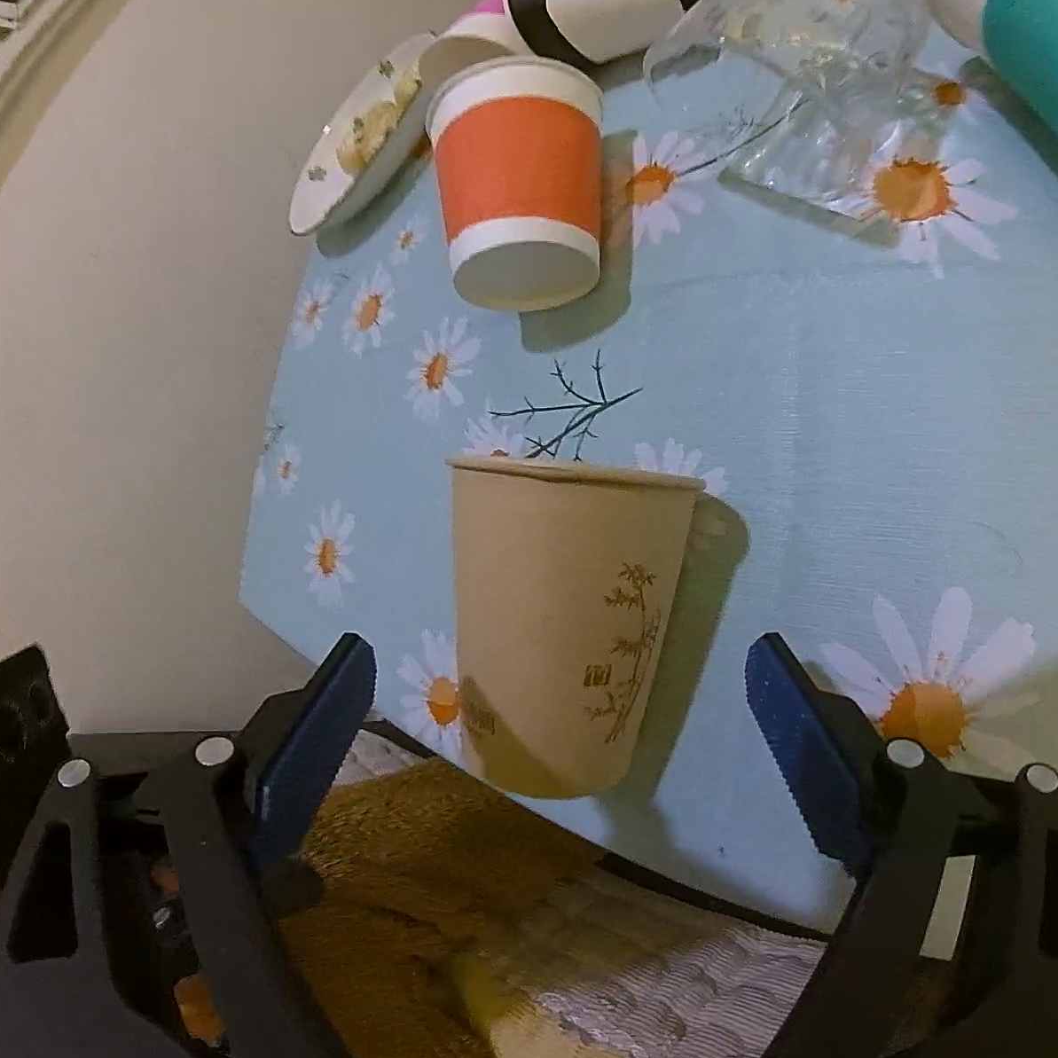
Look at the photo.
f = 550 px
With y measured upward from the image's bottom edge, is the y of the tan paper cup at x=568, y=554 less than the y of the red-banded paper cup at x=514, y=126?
yes

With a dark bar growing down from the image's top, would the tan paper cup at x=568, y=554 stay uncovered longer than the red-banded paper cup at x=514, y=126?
yes

